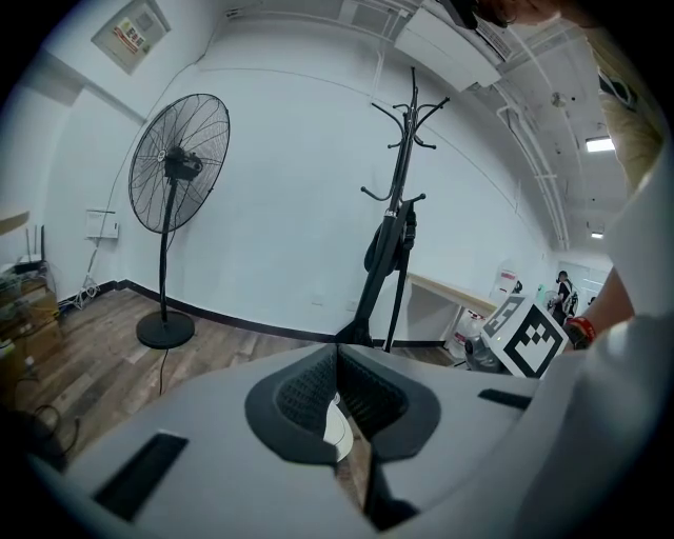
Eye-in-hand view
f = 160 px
the point at [456, 306] z-depth = 161.5cm
estimated depth of the point at [230, 300] = 108.2cm
camera depth of the point at [319, 288] = 121.8cm
distance from the point at [337, 131] to the point at [319, 288] = 125.4cm
the point at [324, 285] ↔ the point at [281, 217] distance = 60.0cm
distance between the point at [456, 306] and the point at [413, 158] = 168.8cm
